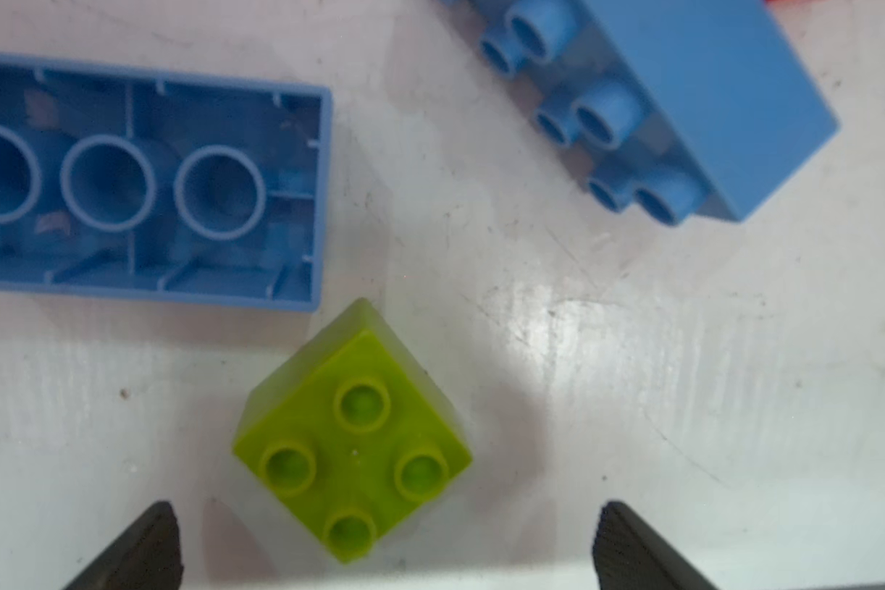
[request] A vertical partition drawn in the image halfway between the tipped blue lego at (644, 18) and the small green lego at (354, 432) splits the picture in two. Which part holds the small green lego at (354, 432): right or left?
[reply] Left
[request] If I drag the tipped blue lego at (644, 18) straight toward the upturned blue lego at (93, 176), which way does it move in the image, left or right?
[reply] Left
[request] Reading the picture downward from its upper edge, which comes last, the small green lego at (354, 432) or the upturned blue lego at (93, 176)?
[reply] The small green lego
[request] In the picture, if the upturned blue lego at (93, 176) slid a little to the right, would the sideways gap between the upturned blue lego at (93, 176) and the small green lego at (354, 432) widen?
[reply] No
